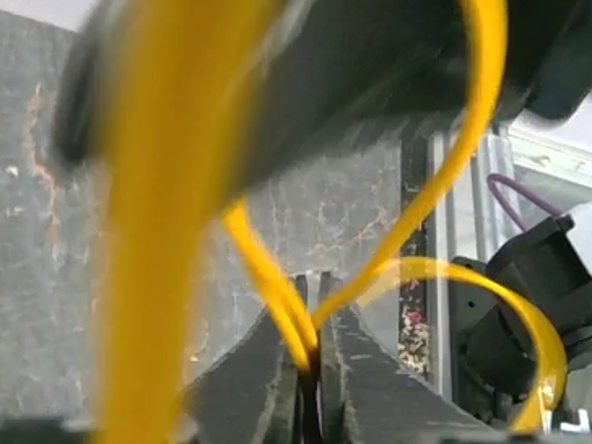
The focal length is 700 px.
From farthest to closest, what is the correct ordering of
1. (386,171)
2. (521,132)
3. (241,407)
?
1. (521,132)
2. (386,171)
3. (241,407)

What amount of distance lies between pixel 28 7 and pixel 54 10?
2.3 cm

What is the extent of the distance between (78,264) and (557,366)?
0.339m

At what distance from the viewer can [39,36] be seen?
650mm

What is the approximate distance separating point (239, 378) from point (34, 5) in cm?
67.0

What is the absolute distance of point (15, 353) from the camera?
0.458m

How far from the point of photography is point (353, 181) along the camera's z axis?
648 mm

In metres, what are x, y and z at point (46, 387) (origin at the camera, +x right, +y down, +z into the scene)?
(-0.157, 0.105, 0.450)

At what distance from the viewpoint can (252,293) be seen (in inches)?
21.19

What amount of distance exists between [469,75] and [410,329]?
49.1 centimetres

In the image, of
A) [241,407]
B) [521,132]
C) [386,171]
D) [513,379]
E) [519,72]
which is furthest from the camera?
[521,132]

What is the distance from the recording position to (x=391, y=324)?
0.556 metres

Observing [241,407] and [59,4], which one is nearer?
[241,407]

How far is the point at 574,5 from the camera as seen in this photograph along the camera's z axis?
0.109 m

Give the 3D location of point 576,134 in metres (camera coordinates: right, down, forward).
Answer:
(0.310, -0.097, 0.758)

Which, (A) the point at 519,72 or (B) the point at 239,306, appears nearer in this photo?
(A) the point at 519,72

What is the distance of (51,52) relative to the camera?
64.0 centimetres

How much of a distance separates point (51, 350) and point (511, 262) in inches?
12.19

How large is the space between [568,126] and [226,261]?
0.427 metres

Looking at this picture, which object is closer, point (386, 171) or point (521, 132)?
point (386, 171)

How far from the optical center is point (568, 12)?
110 millimetres

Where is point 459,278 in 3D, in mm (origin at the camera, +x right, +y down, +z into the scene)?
(141, 49, 598)

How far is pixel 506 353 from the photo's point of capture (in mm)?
507
